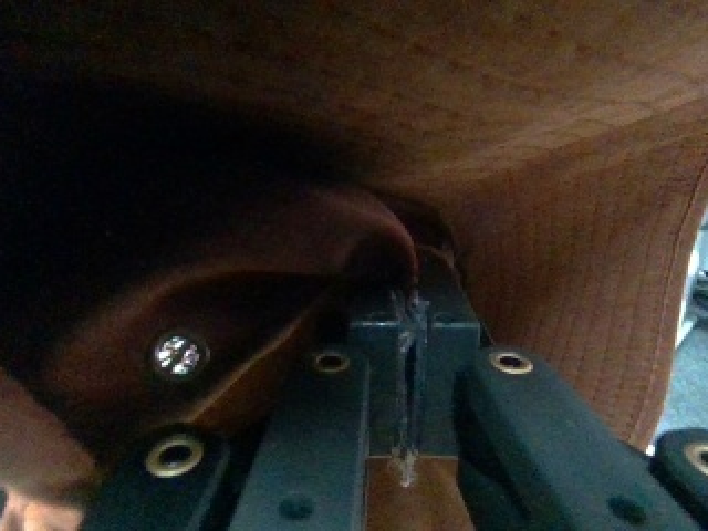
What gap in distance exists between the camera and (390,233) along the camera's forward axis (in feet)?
0.31

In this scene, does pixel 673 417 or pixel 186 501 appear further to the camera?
pixel 673 417

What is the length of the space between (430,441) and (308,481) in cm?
3.9

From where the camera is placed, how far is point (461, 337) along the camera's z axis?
0.275ft

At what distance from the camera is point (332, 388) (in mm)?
70

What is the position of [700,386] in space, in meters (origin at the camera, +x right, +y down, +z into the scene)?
(0.988, 0.344, 1.382)

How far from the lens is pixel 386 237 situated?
95 millimetres

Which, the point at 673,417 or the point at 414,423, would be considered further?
the point at 673,417

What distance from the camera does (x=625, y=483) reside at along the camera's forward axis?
5.4 centimetres

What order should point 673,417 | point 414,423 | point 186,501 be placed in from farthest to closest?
point 673,417 → point 414,423 → point 186,501

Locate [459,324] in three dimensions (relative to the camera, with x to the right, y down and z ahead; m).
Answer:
(0.018, 0.010, 0.084)

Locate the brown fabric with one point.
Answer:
[538,142]

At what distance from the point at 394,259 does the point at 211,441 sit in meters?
0.05

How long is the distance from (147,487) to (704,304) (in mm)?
2083

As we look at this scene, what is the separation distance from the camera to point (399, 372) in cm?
8.6

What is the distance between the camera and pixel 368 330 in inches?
3.32

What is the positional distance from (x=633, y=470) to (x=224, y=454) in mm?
48

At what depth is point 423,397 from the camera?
86 millimetres
